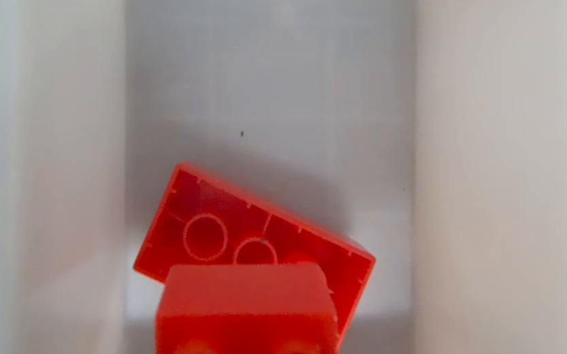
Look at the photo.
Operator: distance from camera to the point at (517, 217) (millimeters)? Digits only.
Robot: 107
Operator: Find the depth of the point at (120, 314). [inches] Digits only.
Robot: 6.0
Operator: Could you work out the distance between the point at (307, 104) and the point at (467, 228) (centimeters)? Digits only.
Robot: 6.1
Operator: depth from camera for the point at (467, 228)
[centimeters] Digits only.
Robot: 12.9
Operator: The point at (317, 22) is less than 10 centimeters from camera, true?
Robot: No.
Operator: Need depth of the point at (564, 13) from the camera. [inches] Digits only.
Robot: 3.5
